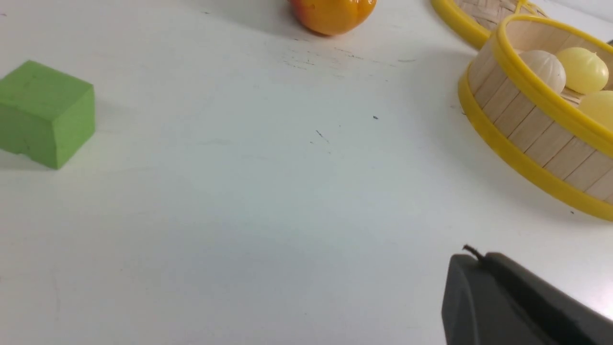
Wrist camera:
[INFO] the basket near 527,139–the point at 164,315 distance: 30cm
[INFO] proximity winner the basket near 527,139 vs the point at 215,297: the point at 215,297
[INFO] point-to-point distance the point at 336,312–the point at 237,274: 5cm
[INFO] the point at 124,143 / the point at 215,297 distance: 11cm
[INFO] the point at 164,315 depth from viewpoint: 19cm
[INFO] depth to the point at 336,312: 22cm
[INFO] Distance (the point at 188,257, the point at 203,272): 1cm
